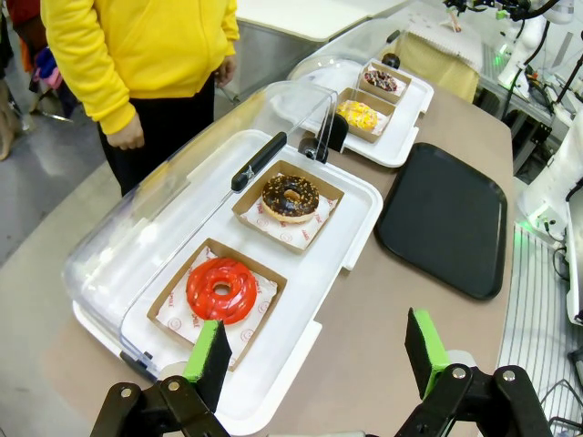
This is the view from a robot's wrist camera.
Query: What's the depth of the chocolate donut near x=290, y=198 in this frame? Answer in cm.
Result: 52.4 centimeters, roughly.
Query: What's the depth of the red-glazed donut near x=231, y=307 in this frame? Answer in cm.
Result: 39.3 centimeters, roughly.
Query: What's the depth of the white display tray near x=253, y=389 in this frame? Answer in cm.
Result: 36.6 centimeters, roughly.
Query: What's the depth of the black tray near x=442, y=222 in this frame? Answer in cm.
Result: 58.6 centimeters, roughly.
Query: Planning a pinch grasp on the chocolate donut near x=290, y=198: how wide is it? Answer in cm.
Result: My estimate is 8.9 centimeters.
